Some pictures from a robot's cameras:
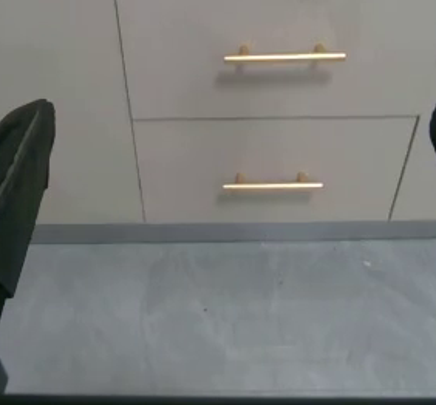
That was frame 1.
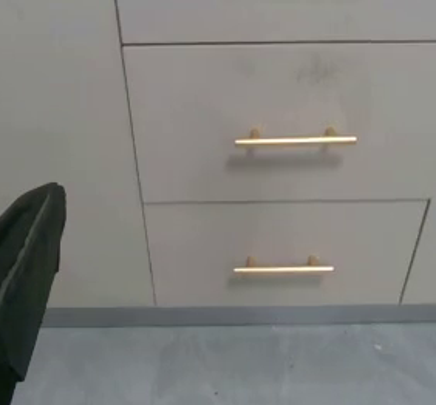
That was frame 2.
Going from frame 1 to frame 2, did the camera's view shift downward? No
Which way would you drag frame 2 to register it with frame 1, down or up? Up
